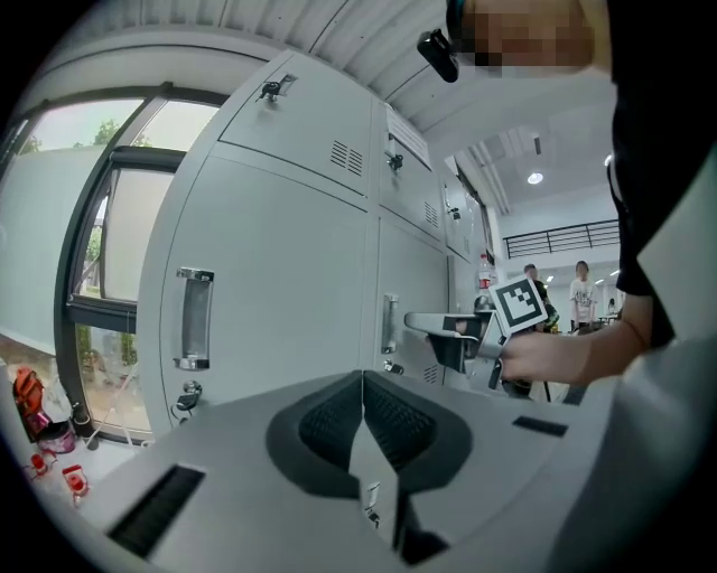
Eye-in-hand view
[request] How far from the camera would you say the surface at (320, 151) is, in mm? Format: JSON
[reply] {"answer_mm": 241}
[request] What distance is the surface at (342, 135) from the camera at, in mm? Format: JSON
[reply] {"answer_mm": 271}
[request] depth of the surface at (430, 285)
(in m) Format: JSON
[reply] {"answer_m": 0.406}
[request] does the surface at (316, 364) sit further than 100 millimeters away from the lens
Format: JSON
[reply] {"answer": true}
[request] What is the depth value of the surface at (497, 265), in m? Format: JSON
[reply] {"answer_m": 4.397}
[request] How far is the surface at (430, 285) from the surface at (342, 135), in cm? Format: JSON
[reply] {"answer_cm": 39.2}
